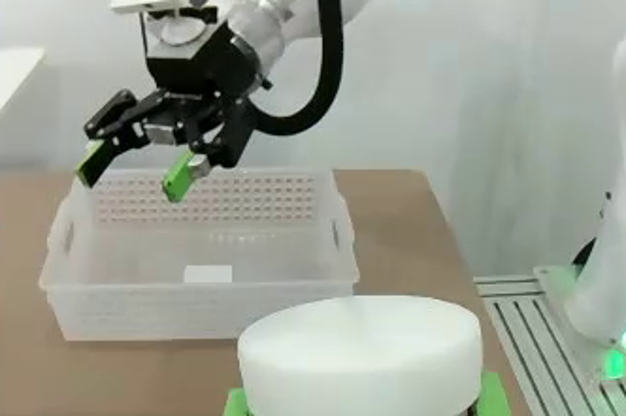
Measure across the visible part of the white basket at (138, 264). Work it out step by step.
Real size ≈ 28.5 cm
Edge pixels: (48, 255), (353, 255)
Size in pixels = 353 - 48 = 305 px
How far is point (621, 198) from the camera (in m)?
0.771
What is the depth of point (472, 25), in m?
1.399
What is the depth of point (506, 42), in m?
1.422
